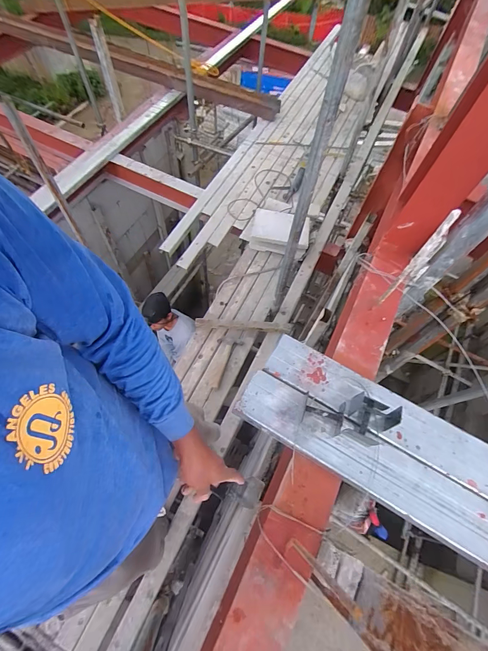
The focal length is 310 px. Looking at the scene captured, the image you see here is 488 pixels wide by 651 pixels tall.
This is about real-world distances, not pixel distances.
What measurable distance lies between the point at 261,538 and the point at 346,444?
0.761 ft

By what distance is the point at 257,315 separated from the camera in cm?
182.0

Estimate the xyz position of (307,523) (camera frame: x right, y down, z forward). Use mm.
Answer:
(117, 367, 566)

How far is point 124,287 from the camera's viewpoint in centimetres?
42.7

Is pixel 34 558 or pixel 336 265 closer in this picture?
pixel 34 558

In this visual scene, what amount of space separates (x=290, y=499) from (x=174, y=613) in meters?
1.867

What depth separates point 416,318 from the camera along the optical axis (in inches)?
48.00

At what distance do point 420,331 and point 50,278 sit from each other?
1.362 m

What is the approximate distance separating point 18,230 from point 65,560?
313 mm

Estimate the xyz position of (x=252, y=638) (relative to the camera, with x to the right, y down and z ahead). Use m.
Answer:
(0.014, 0.503, 0.491)

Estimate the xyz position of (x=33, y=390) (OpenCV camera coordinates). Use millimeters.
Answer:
(-176, 54, 256)

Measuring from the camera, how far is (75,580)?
1.096ft

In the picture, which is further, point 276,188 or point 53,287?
point 276,188

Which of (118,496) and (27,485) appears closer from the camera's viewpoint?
(27,485)

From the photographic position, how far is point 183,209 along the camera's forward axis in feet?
8.154

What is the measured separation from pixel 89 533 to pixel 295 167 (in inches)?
102.18

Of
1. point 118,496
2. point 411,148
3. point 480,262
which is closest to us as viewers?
point 118,496

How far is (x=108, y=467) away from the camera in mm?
364

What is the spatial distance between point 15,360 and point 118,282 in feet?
0.661

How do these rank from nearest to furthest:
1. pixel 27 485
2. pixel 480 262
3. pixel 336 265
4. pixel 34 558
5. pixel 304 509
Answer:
pixel 27 485 → pixel 34 558 → pixel 304 509 → pixel 480 262 → pixel 336 265

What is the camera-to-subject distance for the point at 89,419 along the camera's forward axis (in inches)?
14.13

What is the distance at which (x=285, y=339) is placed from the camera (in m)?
0.690

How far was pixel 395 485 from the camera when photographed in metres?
0.563
